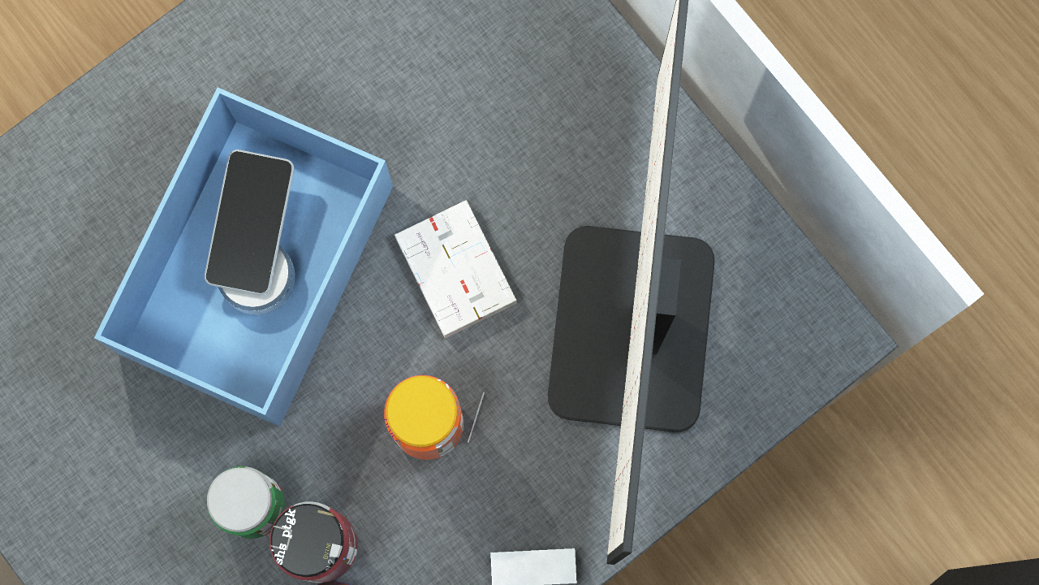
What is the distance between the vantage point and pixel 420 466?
207.2 centimetres

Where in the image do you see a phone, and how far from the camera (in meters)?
[249,222], 2.061 meters

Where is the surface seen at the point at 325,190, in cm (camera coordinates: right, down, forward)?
(-22.1, -11.6, 212.4)

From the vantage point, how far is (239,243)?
2.061 m

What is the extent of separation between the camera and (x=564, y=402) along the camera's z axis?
2074 millimetres

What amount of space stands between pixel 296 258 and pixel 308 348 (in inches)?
4.83

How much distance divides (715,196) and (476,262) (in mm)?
284

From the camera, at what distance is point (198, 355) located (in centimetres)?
209.1

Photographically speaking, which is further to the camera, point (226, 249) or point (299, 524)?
point (226, 249)

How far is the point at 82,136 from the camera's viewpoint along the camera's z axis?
2139 mm

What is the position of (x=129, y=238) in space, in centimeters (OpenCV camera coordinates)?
(-44.1, -6.1, 211.8)

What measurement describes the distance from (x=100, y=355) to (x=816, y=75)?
1.250 metres

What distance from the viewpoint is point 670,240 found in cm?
210.5

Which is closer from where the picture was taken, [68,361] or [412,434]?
[412,434]

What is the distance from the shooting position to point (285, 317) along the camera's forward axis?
6.885 feet

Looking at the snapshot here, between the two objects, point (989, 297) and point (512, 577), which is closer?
point (512, 577)

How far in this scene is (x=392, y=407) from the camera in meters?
1.955

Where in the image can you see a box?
(455, 269)

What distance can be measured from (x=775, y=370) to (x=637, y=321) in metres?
0.304
